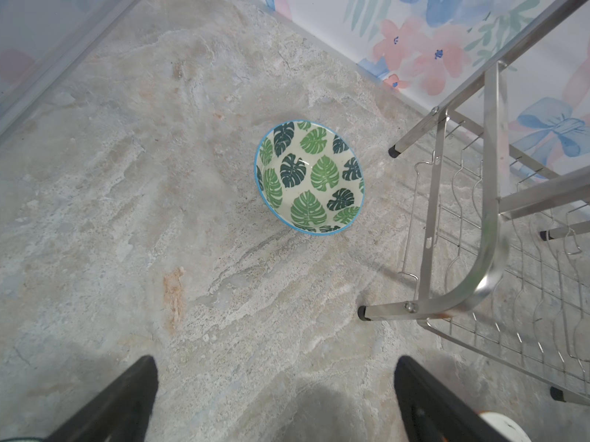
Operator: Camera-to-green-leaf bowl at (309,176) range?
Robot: 31.0 centimetres.
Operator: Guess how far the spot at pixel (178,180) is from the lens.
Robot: 26.3 centimetres.
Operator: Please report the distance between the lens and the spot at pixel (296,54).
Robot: 37.8 centimetres.
